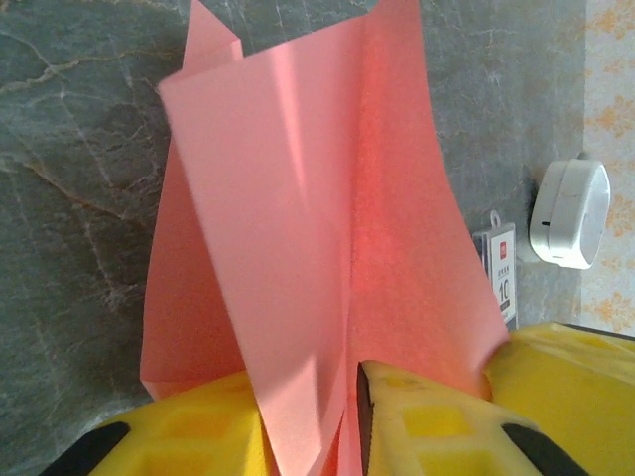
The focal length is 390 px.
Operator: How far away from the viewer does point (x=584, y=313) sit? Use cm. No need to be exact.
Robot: Approx. 58 cm.
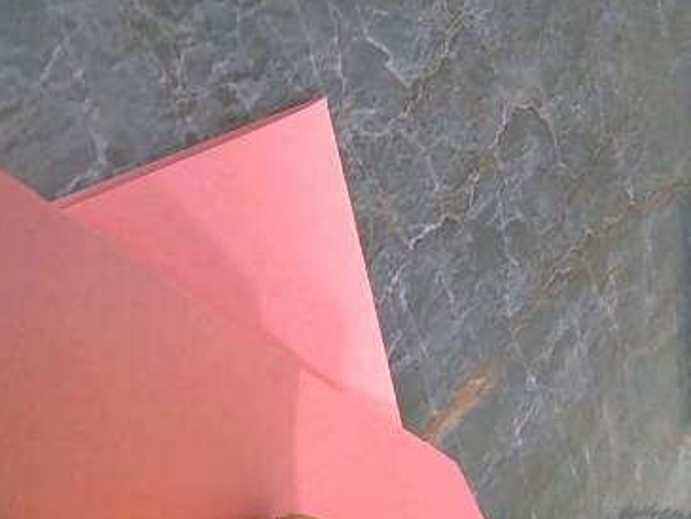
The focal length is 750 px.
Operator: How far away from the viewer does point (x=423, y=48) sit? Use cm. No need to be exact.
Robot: Approx. 12 cm.
